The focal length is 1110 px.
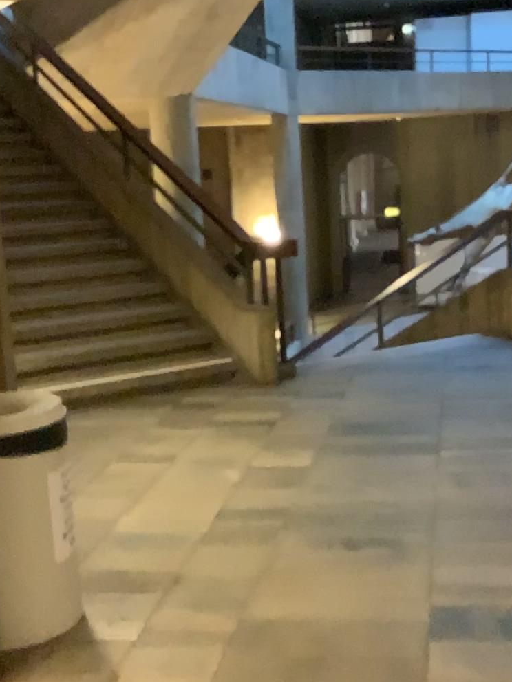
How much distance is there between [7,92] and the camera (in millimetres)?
4565

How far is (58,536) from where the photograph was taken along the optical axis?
3.54 metres

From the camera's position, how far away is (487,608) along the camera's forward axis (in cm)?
347

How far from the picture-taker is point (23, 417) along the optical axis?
3470 millimetres

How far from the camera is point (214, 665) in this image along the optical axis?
323cm

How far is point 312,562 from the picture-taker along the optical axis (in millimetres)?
3978
